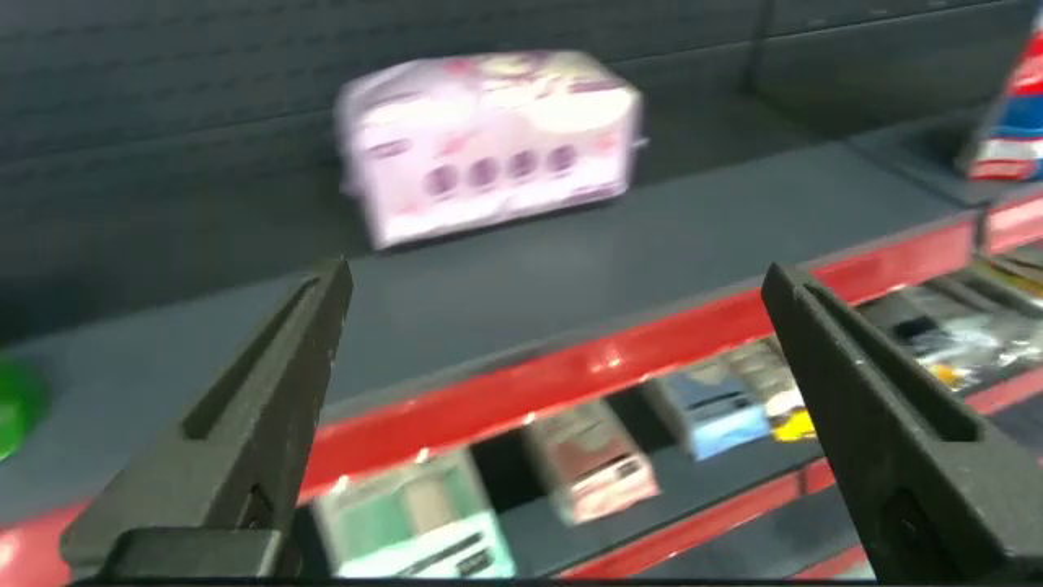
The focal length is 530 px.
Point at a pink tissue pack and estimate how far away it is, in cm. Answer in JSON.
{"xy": [486, 139], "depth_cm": 38.3}
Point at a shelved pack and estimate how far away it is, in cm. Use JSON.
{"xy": [1001, 155], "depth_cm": 46.1}
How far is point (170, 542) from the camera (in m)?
0.063
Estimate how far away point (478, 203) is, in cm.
40.8
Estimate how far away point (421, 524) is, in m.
0.618
